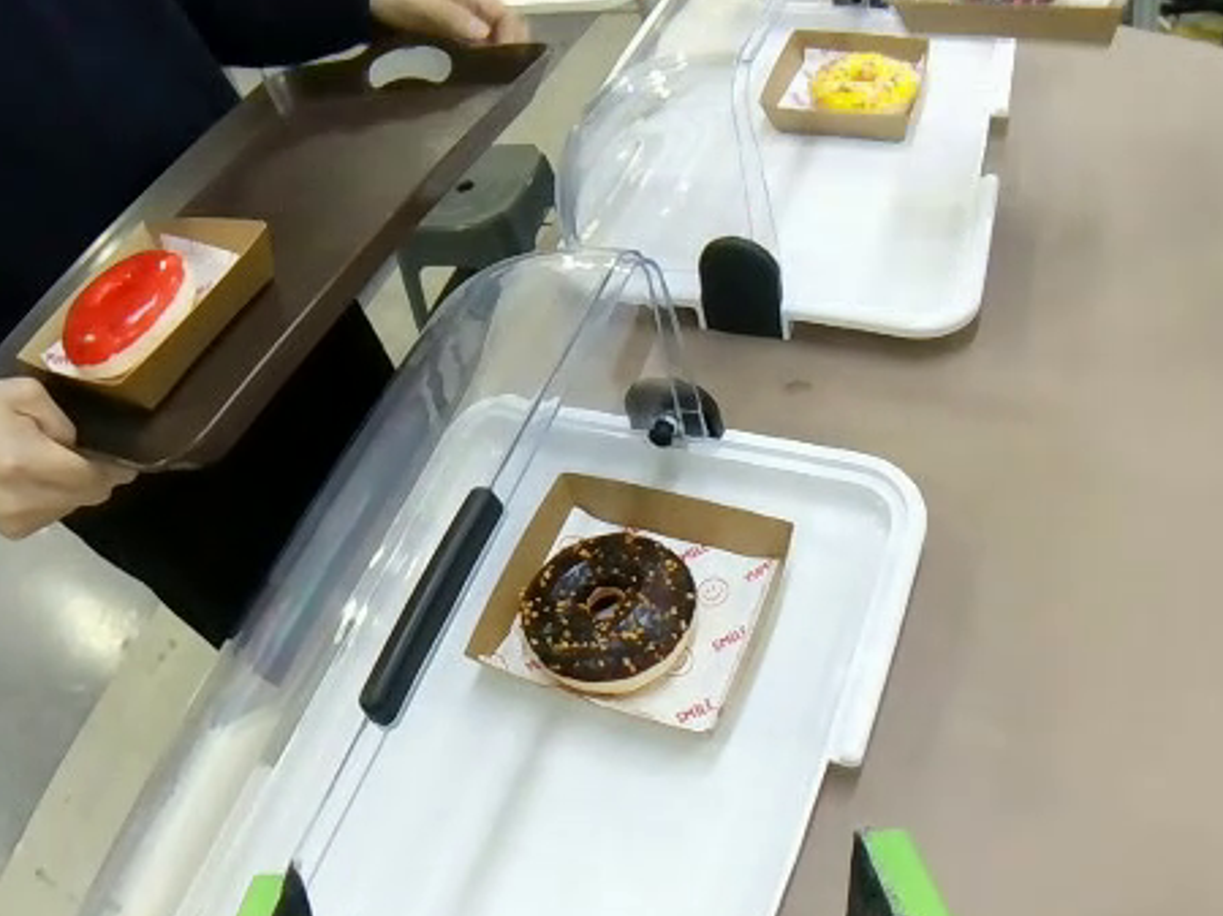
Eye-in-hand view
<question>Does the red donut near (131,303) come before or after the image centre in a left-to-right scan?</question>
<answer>Before.</answer>
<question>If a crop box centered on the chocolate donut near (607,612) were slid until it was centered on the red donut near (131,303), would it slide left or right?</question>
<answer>Left.</answer>
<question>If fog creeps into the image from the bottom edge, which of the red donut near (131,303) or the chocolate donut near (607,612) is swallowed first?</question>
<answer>The chocolate donut.</answer>
